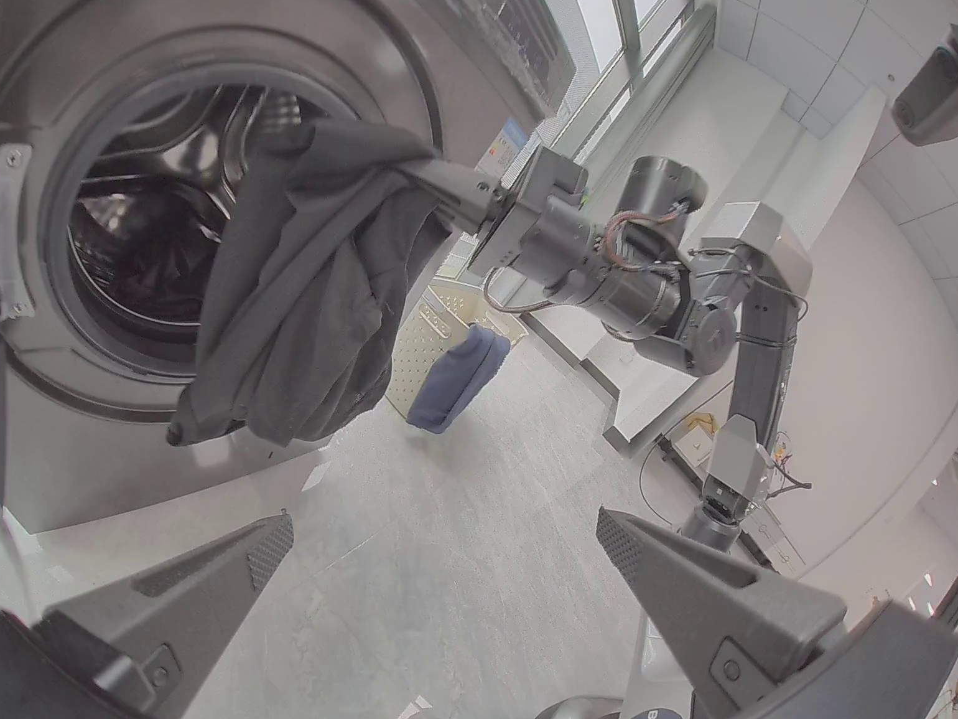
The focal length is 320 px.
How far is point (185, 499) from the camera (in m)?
0.434
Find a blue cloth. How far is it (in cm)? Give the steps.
Location: (469, 364)
Endpoints: (414, 425), (496, 333)
Apparent span = √((496 - 414)² + (425 - 333)²) = 123 px
Physical span ≈ 31.4 cm
Distance = focal length · physical span / apparent span = 320 · 31.4 / 123 = 81.7 cm
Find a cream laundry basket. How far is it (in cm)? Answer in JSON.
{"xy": [411, 354], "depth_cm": 86.9}
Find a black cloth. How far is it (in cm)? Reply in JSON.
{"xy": [328, 238], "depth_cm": 19.1}
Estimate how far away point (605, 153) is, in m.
1.749
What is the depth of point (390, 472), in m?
0.759
